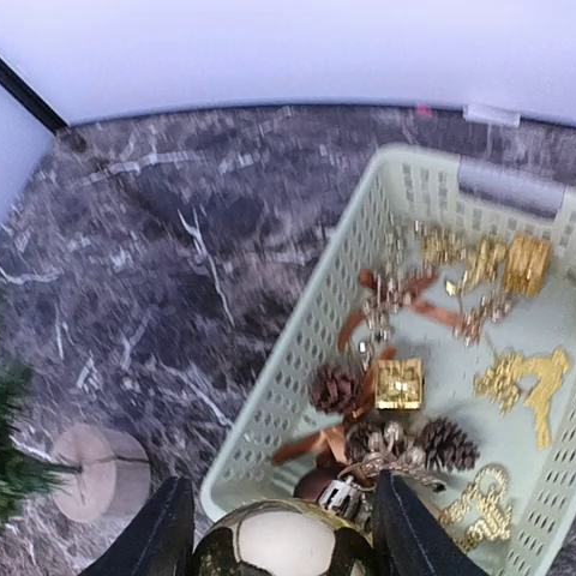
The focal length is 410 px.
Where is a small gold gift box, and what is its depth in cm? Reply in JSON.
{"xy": [401, 377], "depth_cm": 27.7}
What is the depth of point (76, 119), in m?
0.735
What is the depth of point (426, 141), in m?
0.390
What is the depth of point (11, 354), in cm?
49.6
